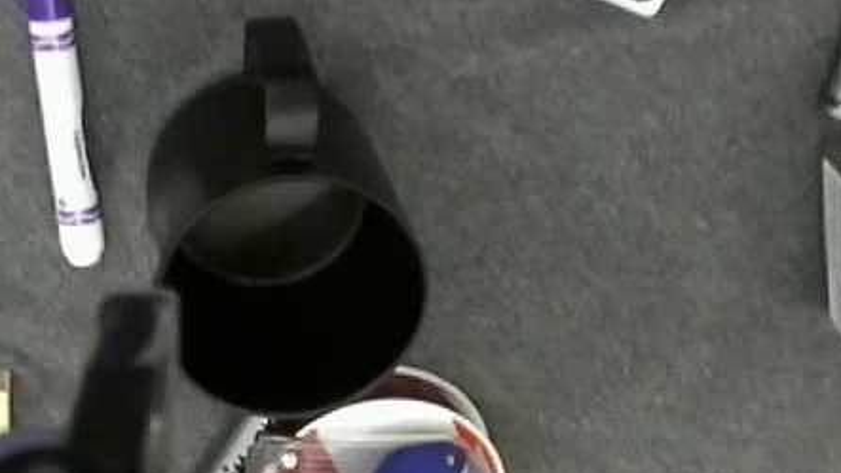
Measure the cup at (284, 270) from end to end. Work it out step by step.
True span ≈ 11.5 cm
Edges: (203, 87), (343, 402)
Apparent span = sqrt((343 - 203)^2 + (402 - 87)^2) = 345 px
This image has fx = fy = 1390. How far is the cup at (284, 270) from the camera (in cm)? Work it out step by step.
Depth = focal length * true span / apparent span = 1390 * 11.5 / 345 = 46.3 cm
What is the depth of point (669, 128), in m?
0.524
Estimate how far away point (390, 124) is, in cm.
51.1
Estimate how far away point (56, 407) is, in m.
0.553
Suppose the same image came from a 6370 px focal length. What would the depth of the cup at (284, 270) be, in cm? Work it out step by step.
Depth = focal length * true span / apparent span = 6370 * 11.5 / 345 = 212.3 cm
